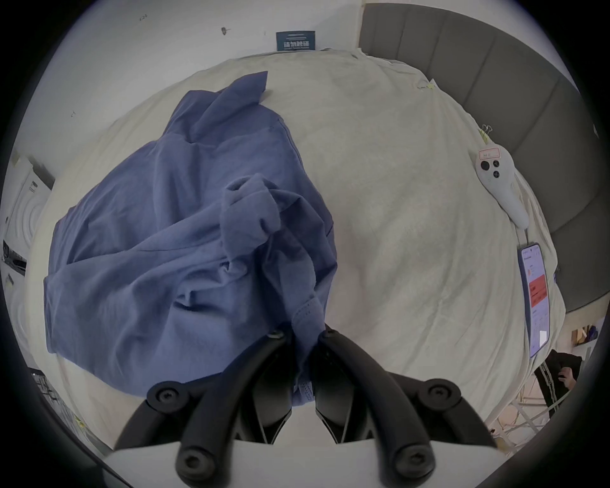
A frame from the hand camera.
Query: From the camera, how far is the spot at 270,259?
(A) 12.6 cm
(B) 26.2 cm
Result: A
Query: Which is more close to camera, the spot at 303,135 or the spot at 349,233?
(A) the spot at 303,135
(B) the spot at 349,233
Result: B
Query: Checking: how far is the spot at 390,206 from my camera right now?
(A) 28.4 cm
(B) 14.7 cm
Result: B
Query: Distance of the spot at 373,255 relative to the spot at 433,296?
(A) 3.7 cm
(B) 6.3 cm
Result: B
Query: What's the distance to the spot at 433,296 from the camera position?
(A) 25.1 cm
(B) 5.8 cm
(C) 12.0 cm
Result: C
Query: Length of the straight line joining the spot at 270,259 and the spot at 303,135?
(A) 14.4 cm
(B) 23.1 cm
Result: A
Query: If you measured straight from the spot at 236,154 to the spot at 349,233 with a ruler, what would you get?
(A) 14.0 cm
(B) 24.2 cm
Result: A
